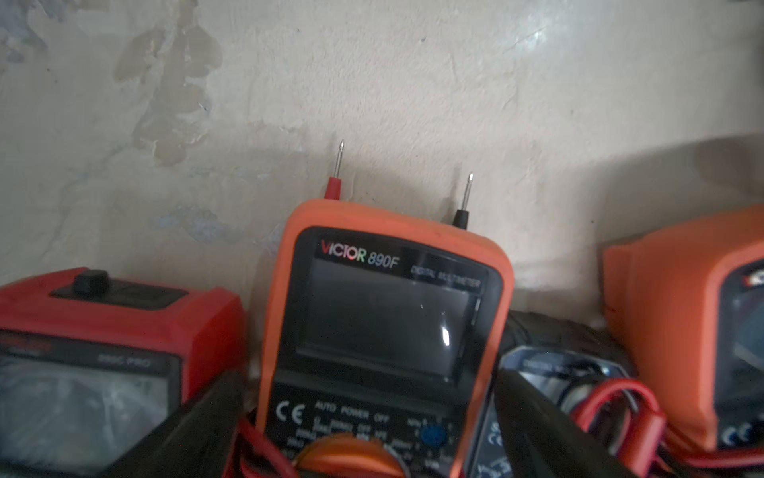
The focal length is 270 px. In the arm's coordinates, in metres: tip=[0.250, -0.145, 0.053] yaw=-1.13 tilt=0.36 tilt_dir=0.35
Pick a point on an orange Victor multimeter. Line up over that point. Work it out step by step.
Orange Victor multimeter: pixel (384, 314)
Going straight down, the gripper lands at: (372, 384)
Offset right in the picture ≈ 0.005 m
Offset up in the picture ≈ 0.027 m
Picture right, in the arm's axes = (cos(yaw), sin(yaw)) = (cos(-1.13), sin(-1.13)) = (0.427, -0.904)
Picture up, in the arm's axes = (-sin(yaw), cos(yaw)) = (0.904, 0.427)
Move = offset right · picture right + offset up · picture up = 0.005 · (0.427, -0.904) + 0.027 · (0.904, 0.427) = (0.027, 0.007) m
Goal = tip + move = (0.250, -0.145) + (0.027, 0.007) = (0.277, -0.138) m
Distance to move = √(0.027² + 0.007²) = 0.028 m
Lined up before the move (within 0.02 m)? 0.028 ≥ 0.02, so no
